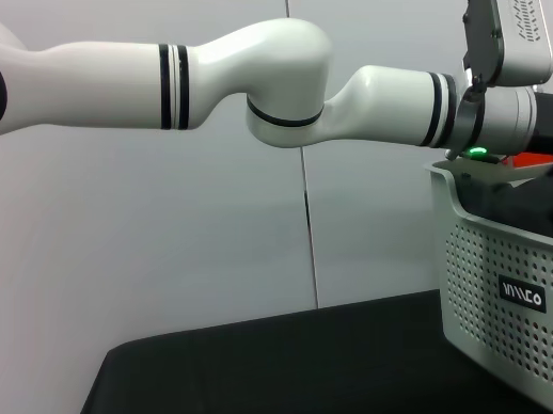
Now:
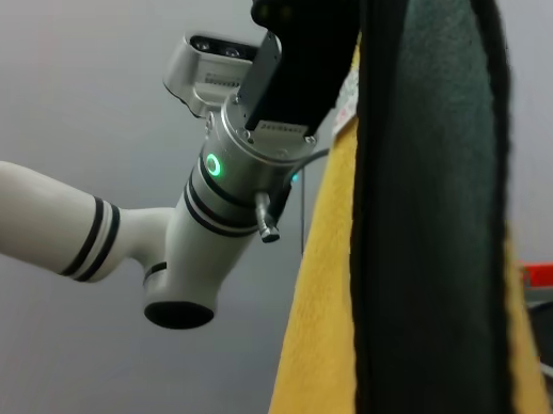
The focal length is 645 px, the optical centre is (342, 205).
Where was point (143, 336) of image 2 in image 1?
[168, 246]
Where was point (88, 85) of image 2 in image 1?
[83, 18]
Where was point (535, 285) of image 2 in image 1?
[518, 166]
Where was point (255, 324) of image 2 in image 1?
[267, 227]
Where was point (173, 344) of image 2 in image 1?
[195, 251]
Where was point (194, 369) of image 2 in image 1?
[217, 271]
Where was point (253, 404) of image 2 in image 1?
[273, 297]
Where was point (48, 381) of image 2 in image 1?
[89, 293]
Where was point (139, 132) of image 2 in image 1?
hidden
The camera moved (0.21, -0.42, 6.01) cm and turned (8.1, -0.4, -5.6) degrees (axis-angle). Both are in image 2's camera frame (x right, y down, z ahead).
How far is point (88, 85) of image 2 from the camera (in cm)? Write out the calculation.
In image 1: (83, 18)
Lens distortion: small
Corrected for the turn = (83, 18) rotated by (-8.1, 0.4, 5.6) degrees = (111, 91)
Parallax in x = 111 - 88 = 23 px
Pixels from centre = 111 - 342 = -231 px
Depth = (focal length * move right - pixels from centre * move ahead) / parallax = (645 * 0.21 - (-231) * 6.01) / 23 = (135.45 - (-1388.31)) / 23 = 1523.76 / 23 = 66.3 cm
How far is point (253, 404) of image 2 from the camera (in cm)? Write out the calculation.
In image 1: (273, 297)
Lens distortion: small
Corrected for the turn = (273, 297) rotated by (-8.1, 0.4, 5.6) degrees = (262, 385)
Parallax in y = 385 - 404 = -19 px
Pixels from centre = 385 - 205 = 180 px
Depth = (focal length * move down - pixels from centre * move ahead) / parallax = (645 * (-0.42) - 180 * 6.01) / (-19) = (-270.9 - 1081.8) / (-19) = -1352.7 / (-19) = 71.2 cm
